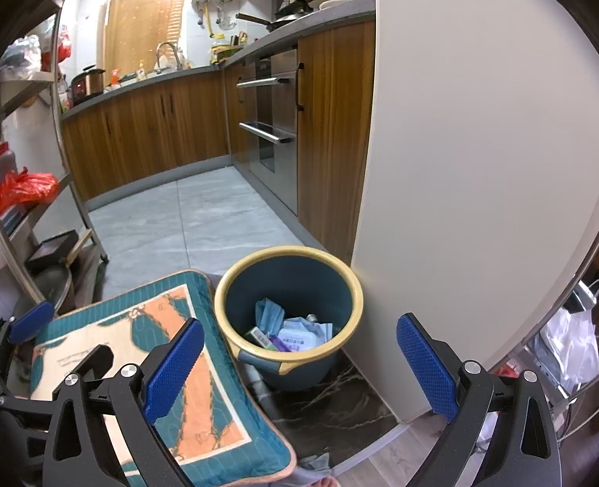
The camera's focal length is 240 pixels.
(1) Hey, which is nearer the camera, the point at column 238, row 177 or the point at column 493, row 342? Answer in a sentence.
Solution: Of the point at column 238, row 177 and the point at column 493, row 342, the camera is closer to the point at column 493, row 342.
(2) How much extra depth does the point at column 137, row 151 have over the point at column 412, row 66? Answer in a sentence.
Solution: The offset in depth of the point at column 137, row 151 relative to the point at column 412, row 66 is 42.7 inches.
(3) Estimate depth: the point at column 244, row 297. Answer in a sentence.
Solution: The range from the camera to the point at column 244, row 297 is 19.0 inches.
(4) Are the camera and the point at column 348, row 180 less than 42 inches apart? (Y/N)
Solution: Y
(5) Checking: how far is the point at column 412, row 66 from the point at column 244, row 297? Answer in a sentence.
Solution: In the real scene, the point at column 412, row 66 and the point at column 244, row 297 are separated by 19.3 inches, point to point.
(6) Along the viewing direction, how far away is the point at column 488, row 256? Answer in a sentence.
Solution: The point at column 488, row 256 appears at a camera distance of 7.9 inches.
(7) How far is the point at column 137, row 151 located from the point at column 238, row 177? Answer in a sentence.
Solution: The estimated distance from the point at column 238, row 177 to the point at column 137, row 151 is 30.1 inches.
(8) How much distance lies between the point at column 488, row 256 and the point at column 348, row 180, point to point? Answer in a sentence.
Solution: The real-world distance between the point at column 488, row 256 and the point at column 348, row 180 is approximately 15.9 inches.
